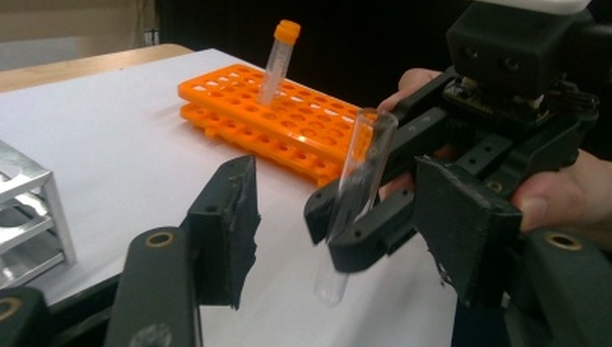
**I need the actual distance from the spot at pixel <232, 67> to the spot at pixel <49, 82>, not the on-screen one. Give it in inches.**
9.7 inches

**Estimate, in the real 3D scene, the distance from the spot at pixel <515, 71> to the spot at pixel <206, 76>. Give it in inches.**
12.9 inches

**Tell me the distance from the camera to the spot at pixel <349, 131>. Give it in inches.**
13.8 inches

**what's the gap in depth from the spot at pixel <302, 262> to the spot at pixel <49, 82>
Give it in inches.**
6.8 inches

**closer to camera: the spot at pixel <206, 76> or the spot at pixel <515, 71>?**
the spot at pixel <515, 71>

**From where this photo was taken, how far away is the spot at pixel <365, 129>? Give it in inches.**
4.4 inches

